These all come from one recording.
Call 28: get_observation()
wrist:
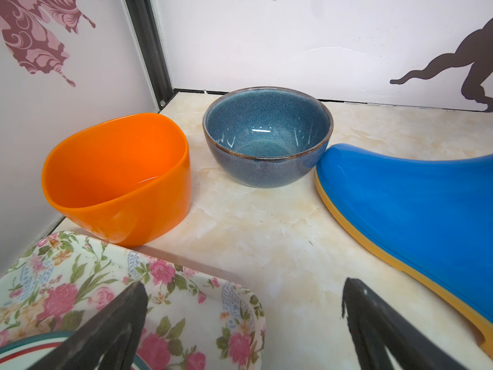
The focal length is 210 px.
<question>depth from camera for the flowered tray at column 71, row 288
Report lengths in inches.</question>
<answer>6.8 inches</answer>
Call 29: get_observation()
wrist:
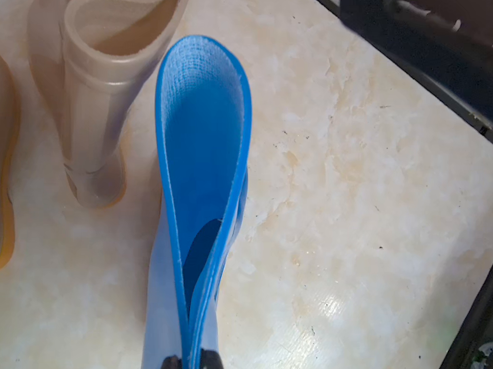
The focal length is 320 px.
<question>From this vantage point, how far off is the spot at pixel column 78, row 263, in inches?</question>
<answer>12.4 inches</answer>
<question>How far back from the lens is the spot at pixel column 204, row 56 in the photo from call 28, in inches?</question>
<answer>16.1 inches</answer>
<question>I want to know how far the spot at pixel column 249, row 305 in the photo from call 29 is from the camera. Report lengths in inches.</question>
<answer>14.2 inches</answer>
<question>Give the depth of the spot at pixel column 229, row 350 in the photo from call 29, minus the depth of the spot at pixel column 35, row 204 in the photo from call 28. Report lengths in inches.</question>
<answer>3.4 inches</answer>
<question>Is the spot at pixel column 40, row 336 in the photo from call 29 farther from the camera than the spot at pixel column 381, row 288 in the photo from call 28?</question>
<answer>yes</answer>
